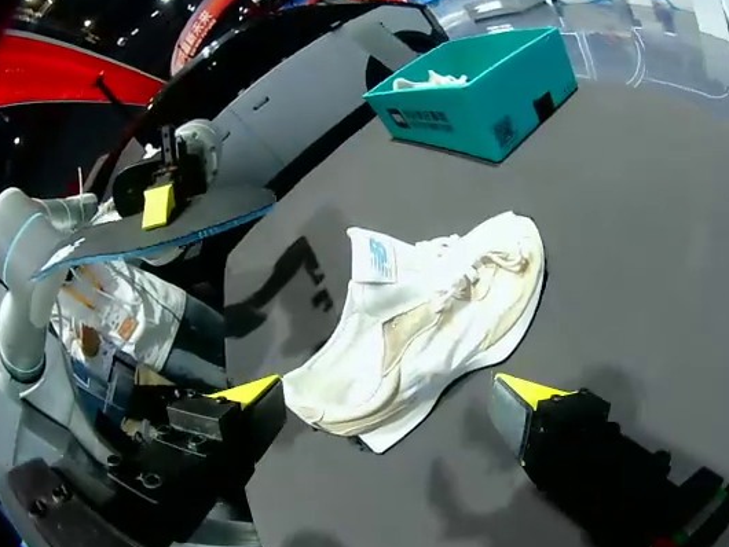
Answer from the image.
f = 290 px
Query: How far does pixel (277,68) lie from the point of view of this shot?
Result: Somewhere near 1.909 metres.
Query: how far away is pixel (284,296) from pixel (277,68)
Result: Roughly 2.295 metres.
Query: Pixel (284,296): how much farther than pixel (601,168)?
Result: Close to 0.272 metres.
